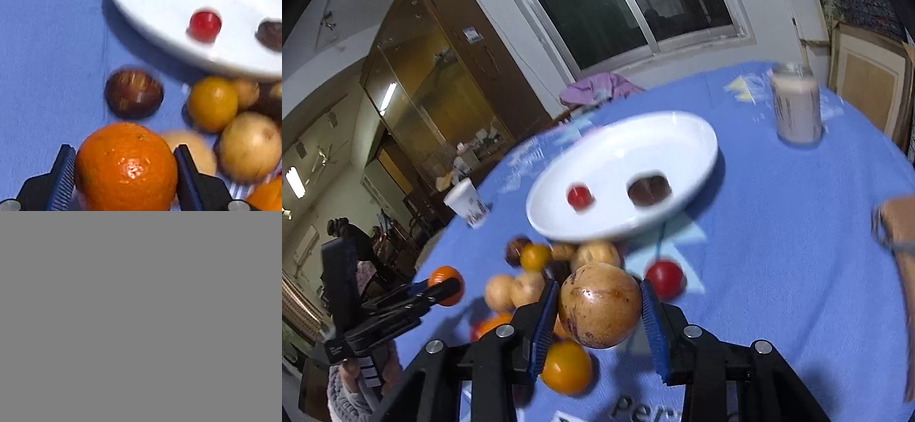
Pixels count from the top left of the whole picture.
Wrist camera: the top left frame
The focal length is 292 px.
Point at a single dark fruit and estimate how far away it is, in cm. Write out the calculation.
Pixel: (133, 92)
Edges: (103, 94), (163, 94)
Size in pixels = 163 - 103 = 60 px
Real size ≈ 4.3 cm
Depth = focal length * real size / size in pixels = 292 * 4.3 / 60 = 20.9 cm
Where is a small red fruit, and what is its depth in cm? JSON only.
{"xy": [205, 25], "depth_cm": 25.7}
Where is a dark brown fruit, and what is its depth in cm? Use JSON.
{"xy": [276, 36], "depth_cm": 26.6}
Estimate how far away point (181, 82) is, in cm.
24.4
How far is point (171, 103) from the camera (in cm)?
22.7
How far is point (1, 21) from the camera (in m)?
0.281
